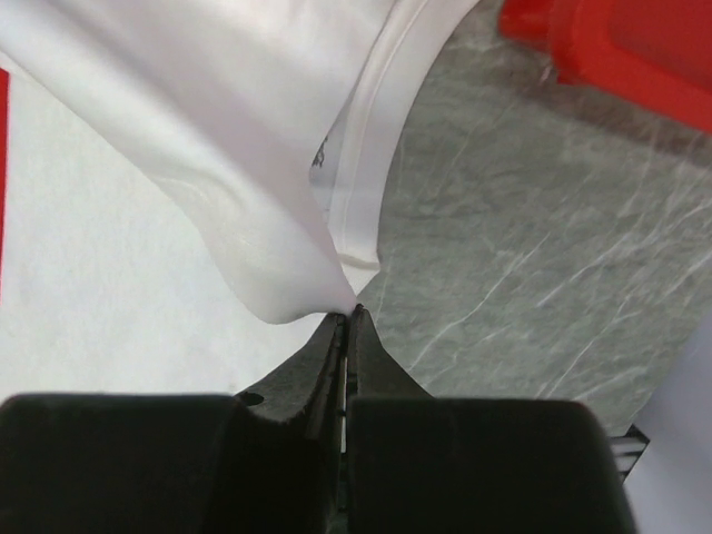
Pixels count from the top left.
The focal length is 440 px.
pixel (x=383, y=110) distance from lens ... 21.7 cm
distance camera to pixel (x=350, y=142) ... 22.0 cm
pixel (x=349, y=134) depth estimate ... 21.7 cm
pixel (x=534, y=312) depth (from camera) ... 31.6 cm
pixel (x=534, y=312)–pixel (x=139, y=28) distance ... 28.7 cm
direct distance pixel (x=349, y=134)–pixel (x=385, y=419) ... 20.0 cm
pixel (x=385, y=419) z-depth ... 3.3 cm
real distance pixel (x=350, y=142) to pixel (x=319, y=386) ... 16.1 cm
